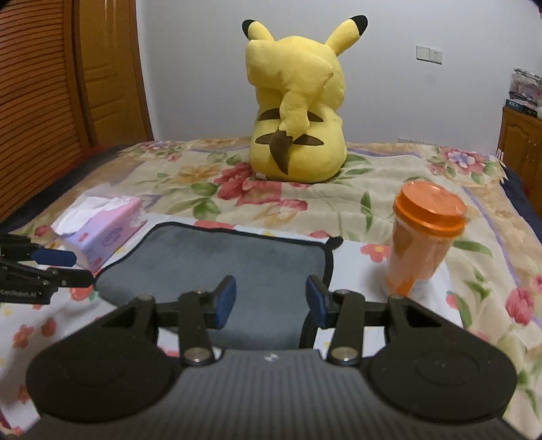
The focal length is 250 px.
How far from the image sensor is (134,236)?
41.6 centimetres

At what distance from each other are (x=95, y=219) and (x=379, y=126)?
154.2 centimetres

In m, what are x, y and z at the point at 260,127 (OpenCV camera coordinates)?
(-0.031, -0.227, 0.570)

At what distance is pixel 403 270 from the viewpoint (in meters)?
0.24

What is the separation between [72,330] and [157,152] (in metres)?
0.74

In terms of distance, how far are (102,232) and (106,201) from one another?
0.08m

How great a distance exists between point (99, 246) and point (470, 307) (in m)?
0.57

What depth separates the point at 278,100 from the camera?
0.52m

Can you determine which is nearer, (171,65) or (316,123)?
(316,123)

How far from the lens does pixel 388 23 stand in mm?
991

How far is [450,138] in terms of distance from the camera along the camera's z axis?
126.5cm

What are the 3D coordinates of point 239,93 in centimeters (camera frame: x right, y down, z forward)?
(-22.0, -84.8, 148.9)

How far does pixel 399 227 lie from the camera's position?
0.774 feet

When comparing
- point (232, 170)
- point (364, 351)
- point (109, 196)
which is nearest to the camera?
point (364, 351)

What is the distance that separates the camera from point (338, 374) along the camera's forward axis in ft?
0.16

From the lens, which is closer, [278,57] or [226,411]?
[226,411]

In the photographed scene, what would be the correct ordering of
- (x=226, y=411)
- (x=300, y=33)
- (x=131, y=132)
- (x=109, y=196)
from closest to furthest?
(x=226, y=411) < (x=109, y=196) < (x=300, y=33) < (x=131, y=132)

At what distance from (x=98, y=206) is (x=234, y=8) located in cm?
152.5

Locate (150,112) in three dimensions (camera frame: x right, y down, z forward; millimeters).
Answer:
(-985, -881, 1705)

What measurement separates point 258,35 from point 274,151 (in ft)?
1.21

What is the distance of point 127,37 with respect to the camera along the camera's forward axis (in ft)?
4.02

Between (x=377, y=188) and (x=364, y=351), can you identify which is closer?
(x=364, y=351)

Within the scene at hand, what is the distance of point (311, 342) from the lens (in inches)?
8.56
